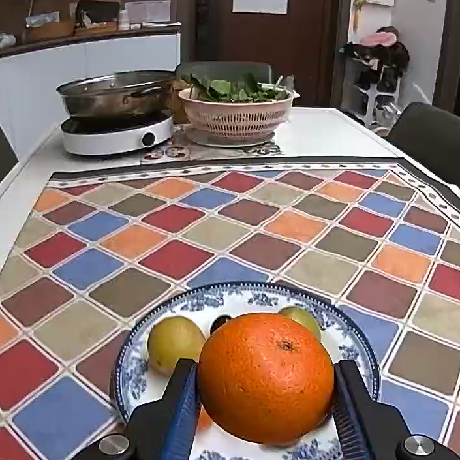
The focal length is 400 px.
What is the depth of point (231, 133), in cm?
77.2
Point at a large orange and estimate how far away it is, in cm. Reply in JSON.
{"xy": [265, 377], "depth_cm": 9.7}
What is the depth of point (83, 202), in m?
0.585
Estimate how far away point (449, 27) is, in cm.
154.6
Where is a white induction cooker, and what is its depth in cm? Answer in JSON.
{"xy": [117, 132], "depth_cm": 70.4}
